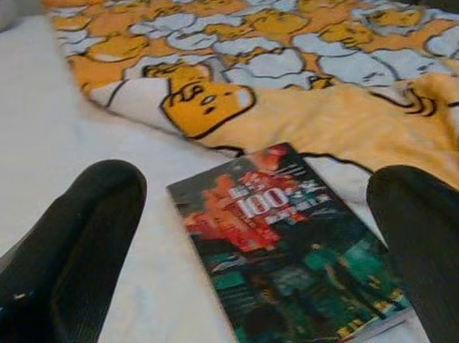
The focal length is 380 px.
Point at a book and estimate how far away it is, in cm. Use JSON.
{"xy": [290, 248], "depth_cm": 29.6}
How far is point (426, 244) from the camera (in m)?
0.08
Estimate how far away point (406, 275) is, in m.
0.09
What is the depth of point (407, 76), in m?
0.56
